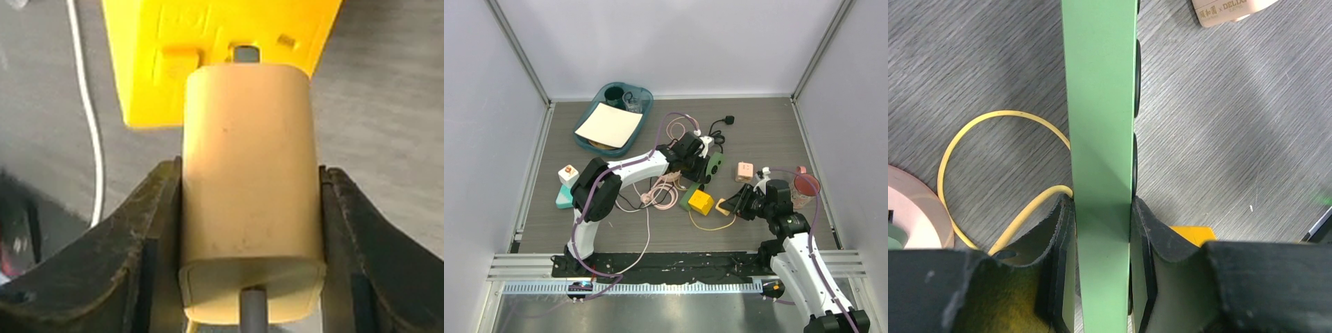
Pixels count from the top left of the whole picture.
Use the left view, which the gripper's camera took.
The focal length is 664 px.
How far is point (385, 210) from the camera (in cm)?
24.2
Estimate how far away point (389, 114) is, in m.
0.230
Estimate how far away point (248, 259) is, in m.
0.116
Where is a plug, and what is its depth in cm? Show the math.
Pixel: (254, 185)
Edges: (252, 63), (252, 288)
Size in pixels = 288 - 63 = 225 px
Actual size ~ 4.4 cm
Depth = focal length * actual size / size in pixels = 664 * 4.4 / 225 = 13.0 cm
